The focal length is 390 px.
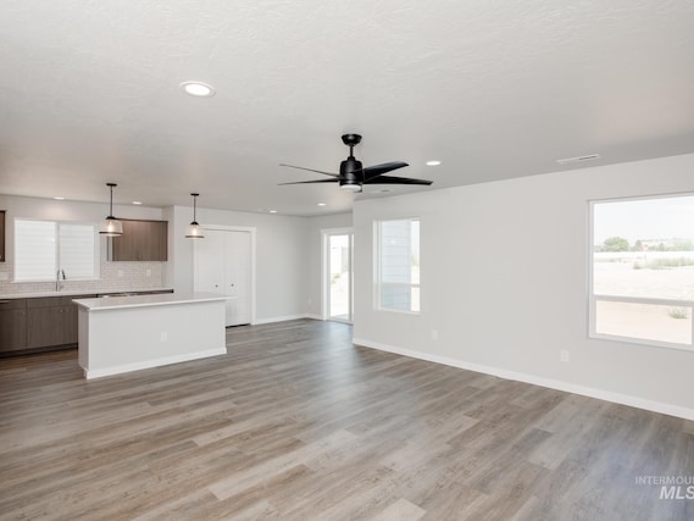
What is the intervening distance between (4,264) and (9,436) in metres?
4.05

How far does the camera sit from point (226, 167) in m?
4.19

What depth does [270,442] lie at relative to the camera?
3.12 metres

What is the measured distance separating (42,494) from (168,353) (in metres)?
3.02

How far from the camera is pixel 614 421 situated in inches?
143

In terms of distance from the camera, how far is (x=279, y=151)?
3.53 metres

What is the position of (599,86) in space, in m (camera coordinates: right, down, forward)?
(1.42, -0.98, 2.27)

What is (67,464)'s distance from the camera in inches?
108

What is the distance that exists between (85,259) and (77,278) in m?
0.36

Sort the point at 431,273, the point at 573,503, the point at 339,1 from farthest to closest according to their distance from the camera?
1. the point at 431,273
2. the point at 573,503
3. the point at 339,1

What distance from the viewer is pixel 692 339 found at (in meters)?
3.75

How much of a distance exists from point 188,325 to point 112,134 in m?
3.19

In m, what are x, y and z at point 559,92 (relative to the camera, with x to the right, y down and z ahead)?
(1.24, -0.99, 2.35)

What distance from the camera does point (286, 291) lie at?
9.05 meters

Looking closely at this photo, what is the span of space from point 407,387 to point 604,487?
2.11 metres

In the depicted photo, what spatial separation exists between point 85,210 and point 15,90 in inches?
202

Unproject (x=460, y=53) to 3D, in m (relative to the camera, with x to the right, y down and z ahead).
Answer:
(0.54, -0.98, 1.89)

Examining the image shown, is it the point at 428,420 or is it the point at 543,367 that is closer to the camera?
the point at 428,420

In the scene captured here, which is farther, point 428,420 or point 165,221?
point 165,221

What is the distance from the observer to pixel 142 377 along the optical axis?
4722 millimetres

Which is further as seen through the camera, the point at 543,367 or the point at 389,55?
the point at 543,367

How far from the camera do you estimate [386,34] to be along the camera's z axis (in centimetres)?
173

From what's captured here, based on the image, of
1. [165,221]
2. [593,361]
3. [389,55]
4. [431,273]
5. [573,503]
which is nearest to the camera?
[389,55]
